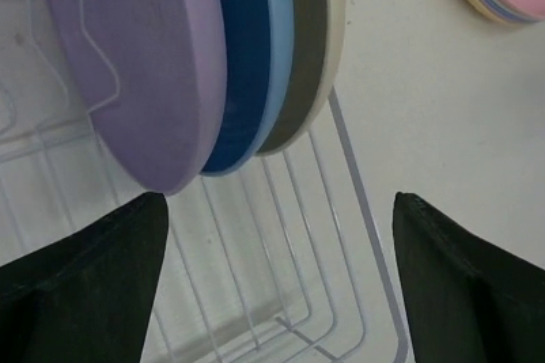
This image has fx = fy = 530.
(1) How far ahead of your fingertips is the rack @ [368, 261], counting only the way the gripper faces, in cm?
Solution: 14.0
(2) Tell me whether the rack @ [368, 261] is left or right of the end effector.
Solution: right
